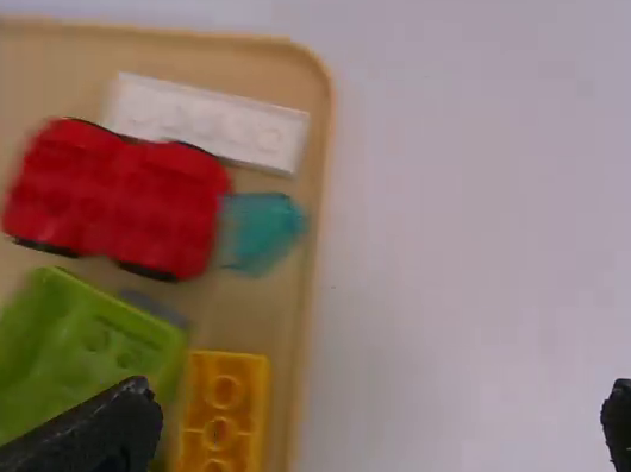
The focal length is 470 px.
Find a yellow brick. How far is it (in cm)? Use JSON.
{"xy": [220, 434], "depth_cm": 18.6}
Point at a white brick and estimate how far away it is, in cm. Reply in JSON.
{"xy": [207, 121], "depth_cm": 22.3}
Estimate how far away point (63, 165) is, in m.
0.203
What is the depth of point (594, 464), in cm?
21.2
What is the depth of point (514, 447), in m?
0.212
